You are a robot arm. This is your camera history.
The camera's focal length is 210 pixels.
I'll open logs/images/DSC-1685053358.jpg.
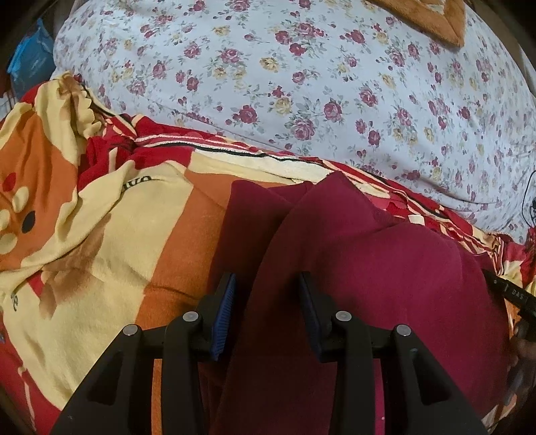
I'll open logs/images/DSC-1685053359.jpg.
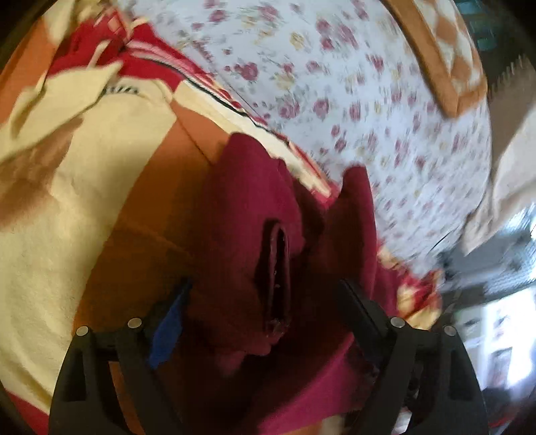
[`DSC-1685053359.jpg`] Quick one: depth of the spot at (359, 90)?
Approximately 0.246 meters
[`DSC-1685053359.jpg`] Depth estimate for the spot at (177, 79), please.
Approximately 0.173 meters
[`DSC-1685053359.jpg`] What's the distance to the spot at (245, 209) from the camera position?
Approximately 0.117 meters
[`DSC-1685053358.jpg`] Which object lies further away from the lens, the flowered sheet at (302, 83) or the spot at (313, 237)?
The flowered sheet at (302, 83)
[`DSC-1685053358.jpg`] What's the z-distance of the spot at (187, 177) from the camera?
Approximately 0.207 meters
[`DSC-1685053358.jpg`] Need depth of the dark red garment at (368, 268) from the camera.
Approximately 0.130 meters
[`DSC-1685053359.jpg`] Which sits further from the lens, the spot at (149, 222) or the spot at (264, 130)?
The spot at (264, 130)
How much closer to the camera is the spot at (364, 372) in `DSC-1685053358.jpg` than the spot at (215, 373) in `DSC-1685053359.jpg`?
0.042 meters
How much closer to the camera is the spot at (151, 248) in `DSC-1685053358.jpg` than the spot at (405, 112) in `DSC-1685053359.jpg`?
0.143 meters
